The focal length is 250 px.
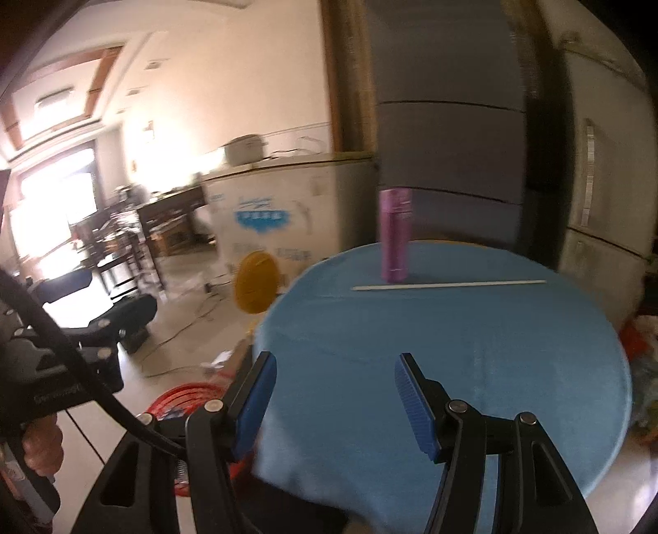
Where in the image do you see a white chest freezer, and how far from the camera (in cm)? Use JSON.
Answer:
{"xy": [284, 210], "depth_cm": 129.2}

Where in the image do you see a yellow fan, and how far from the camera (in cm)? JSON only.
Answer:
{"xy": [255, 284], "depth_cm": 124.0}

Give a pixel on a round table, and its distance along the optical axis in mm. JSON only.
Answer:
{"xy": [473, 357], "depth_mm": 356}

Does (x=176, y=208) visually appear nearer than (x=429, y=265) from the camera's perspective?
No

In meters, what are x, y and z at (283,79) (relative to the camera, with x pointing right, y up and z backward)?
(-0.394, 1.751, -1.565)

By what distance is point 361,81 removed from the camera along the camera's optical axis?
1329 mm

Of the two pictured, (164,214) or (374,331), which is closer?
(374,331)

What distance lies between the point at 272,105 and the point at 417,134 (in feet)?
5.360

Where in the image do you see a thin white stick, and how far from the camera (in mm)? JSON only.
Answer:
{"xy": [448, 284], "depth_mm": 562}

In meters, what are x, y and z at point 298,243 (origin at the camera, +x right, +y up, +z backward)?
(-0.173, 0.236, -1.349)

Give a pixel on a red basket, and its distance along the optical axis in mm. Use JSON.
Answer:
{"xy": [181, 394], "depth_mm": 395}

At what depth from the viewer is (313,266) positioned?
68.2 centimetres

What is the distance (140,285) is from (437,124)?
2815 millimetres

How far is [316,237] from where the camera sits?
1.277 m

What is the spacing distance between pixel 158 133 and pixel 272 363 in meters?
4.346

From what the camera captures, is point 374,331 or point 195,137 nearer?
point 374,331

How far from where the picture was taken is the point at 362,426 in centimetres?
28.1

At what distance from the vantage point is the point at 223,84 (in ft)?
5.990

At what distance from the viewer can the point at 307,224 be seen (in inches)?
49.76

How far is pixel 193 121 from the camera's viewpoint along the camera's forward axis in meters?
2.250

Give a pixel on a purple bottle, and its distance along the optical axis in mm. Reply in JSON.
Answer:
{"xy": [396, 234], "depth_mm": 522}

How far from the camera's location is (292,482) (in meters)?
0.219

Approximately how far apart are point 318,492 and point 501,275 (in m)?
0.668
